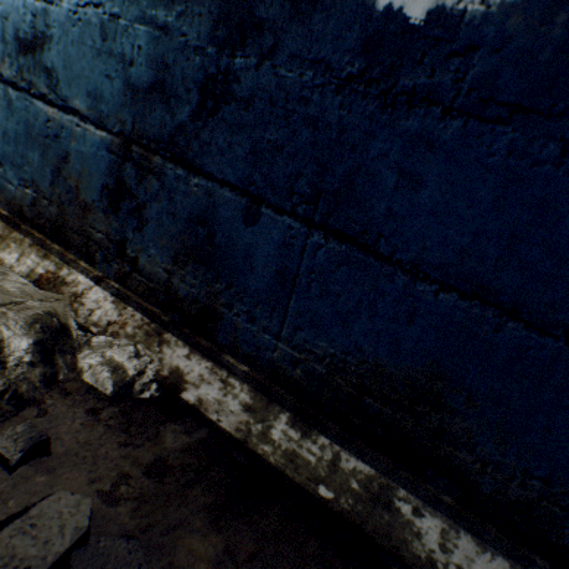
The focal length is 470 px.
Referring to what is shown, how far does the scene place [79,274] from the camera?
1715 millimetres

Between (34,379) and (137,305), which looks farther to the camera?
(137,305)

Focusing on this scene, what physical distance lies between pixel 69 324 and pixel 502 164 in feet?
4.42

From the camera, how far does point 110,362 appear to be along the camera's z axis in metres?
1.43

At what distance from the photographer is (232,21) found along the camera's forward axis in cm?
120

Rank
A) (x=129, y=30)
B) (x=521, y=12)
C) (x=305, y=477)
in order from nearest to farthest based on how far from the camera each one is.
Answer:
(x=521, y=12) → (x=305, y=477) → (x=129, y=30)

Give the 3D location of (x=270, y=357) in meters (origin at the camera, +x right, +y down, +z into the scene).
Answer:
(-0.03, 0.20, 1.26)

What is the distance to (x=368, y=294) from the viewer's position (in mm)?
1054

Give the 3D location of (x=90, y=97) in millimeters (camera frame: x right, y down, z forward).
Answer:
(-582, -572, 1587)

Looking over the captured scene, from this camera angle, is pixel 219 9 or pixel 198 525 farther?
pixel 219 9

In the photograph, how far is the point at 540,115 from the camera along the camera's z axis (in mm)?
793

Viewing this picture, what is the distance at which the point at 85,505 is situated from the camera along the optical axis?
3.07 feet

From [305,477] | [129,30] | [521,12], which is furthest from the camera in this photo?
[129,30]

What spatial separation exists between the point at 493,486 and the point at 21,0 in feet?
6.70

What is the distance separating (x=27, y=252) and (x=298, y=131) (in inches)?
48.2

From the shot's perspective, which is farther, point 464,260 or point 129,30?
point 129,30

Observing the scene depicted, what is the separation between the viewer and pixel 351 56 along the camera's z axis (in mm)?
1013

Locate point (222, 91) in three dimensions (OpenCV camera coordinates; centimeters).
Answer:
(-15, -49, 125)

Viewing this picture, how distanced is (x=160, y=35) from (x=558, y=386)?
1319 mm

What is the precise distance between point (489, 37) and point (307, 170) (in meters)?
0.47

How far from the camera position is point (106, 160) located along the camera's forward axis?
158 centimetres

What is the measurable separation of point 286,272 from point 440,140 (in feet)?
1.60

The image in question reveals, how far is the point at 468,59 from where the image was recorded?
33.9 inches
